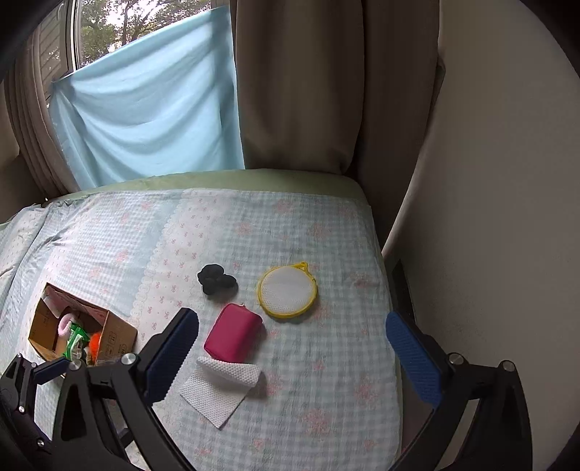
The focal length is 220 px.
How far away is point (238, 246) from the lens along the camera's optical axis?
0.495 m

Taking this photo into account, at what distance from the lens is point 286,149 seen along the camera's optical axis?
0.652 meters

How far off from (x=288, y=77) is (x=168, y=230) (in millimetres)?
520

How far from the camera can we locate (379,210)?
72.9 centimetres

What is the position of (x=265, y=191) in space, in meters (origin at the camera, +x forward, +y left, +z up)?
(0.612, 0.069, 0.159)

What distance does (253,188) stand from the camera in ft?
2.042

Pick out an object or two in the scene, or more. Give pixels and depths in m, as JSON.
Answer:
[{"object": "paper towel", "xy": [218, 390], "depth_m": 0.302}]

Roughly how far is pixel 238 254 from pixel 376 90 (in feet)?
1.834

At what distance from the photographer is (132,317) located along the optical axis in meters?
0.379

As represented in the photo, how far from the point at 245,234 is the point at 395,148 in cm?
48.8

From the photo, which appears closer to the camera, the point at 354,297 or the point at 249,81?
the point at 354,297

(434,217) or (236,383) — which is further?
(434,217)

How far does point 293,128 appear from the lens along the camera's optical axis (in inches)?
22.96

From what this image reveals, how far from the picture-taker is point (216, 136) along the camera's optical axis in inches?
32.56

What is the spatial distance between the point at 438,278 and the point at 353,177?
1.399 feet

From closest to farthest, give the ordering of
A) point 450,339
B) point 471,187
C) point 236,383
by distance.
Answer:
point 236,383 < point 471,187 < point 450,339

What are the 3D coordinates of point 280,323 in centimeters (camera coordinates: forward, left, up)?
(38.1, 1.6, -13.4)

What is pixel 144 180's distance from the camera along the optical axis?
0.713 meters
